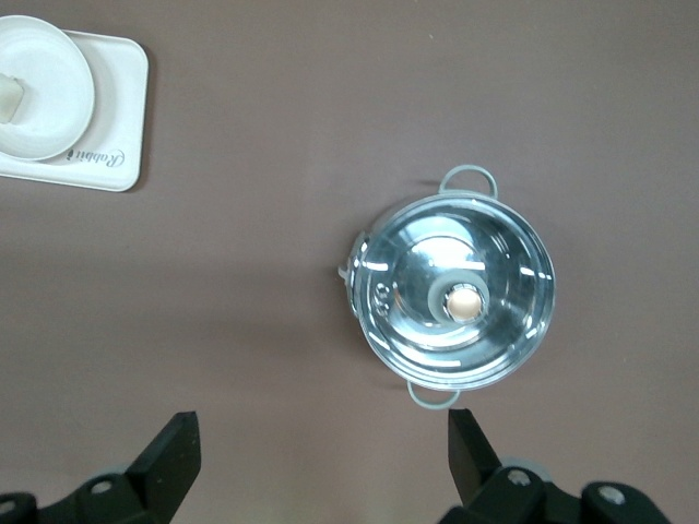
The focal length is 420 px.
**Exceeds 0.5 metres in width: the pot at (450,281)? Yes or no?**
No

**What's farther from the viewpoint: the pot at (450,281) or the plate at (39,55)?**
The plate

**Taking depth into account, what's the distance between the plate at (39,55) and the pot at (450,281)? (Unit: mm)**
667 millimetres

